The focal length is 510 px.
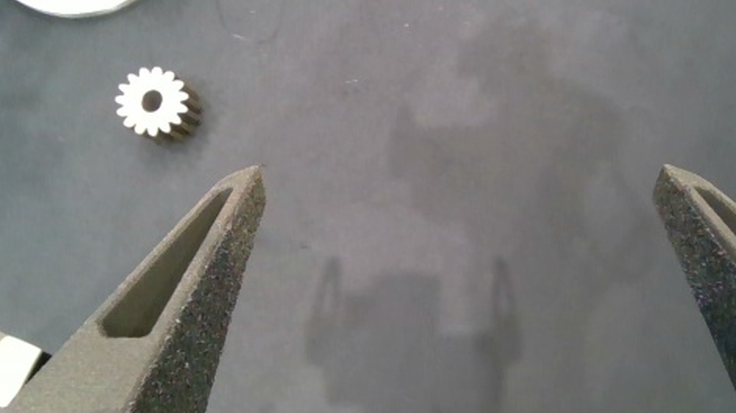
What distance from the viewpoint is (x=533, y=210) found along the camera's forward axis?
32.1cm

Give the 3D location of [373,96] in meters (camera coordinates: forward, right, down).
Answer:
(0.334, 0.004, -0.072)

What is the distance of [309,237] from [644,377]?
231mm

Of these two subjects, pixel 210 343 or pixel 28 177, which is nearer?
pixel 210 343

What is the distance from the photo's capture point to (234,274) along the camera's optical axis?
0.111 m

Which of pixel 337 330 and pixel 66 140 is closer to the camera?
pixel 337 330

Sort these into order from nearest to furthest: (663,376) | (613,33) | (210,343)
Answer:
(210,343)
(663,376)
(613,33)

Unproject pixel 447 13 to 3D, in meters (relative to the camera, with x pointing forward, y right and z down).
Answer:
(0.337, 0.054, -0.130)

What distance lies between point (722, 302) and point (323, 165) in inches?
10.36

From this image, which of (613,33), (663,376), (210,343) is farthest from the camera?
(613,33)

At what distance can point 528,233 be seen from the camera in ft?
1.049

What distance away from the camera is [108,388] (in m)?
0.071

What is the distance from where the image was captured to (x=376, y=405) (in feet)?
1.033

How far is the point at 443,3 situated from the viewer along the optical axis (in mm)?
338

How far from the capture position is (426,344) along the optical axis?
0.317 metres

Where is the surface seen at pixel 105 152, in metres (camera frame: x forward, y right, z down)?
(0.341, -0.167, -0.035)

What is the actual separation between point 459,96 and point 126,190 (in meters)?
0.223

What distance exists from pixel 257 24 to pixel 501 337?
259mm

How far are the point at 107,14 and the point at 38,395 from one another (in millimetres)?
342

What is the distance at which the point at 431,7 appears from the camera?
1.109ft

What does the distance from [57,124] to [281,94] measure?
14.5 cm

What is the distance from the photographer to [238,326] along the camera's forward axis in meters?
0.325

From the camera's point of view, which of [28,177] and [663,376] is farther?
[28,177]
